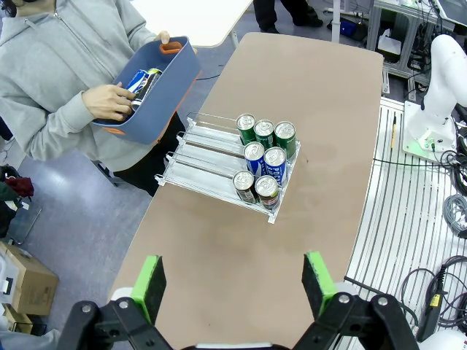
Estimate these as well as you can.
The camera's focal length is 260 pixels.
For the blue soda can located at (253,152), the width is 4.3 centimetres.
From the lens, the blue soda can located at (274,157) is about 60.2 centimetres away.
